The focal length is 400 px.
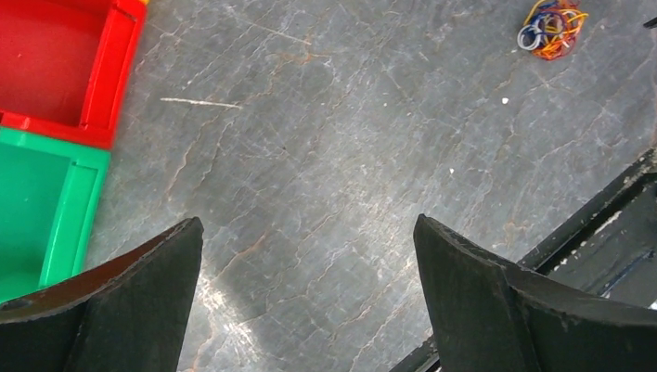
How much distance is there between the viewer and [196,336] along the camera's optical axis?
1.154 ft

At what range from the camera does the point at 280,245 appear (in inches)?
14.54

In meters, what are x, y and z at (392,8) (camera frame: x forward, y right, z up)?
(0.394, 0.064, 0.176)

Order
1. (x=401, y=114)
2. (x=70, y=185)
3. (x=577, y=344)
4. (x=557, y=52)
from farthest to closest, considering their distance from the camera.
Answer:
(x=557, y=52) > (x=401, y=114) > (x=70, y=185) > (x=577, y=344)

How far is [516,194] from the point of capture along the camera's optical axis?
1.420 feet

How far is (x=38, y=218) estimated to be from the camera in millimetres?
315

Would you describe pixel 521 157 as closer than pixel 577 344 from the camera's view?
No

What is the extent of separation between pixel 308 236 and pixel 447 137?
17.4 centimetres

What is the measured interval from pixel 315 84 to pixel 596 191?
342mm

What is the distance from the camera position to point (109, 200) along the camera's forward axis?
331mm

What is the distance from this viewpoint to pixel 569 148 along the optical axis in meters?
0.450

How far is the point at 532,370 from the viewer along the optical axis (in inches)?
2.89

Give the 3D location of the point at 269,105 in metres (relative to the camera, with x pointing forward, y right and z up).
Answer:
(0.364, -0.054, 0.074)

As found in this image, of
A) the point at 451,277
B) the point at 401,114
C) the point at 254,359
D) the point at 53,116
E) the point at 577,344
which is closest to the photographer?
the point at 577,344

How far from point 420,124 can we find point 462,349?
1.051 ft

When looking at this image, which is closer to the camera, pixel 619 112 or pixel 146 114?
pixel 146 114

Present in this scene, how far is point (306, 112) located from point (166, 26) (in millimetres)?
145

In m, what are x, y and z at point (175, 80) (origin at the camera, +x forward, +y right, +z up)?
(0.343, -0.134, 0.093)

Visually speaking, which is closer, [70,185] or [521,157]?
[70,185]

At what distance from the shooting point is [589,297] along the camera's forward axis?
8.3cm

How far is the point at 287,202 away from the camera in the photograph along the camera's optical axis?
0.370 m

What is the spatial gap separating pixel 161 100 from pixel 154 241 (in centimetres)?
26.1
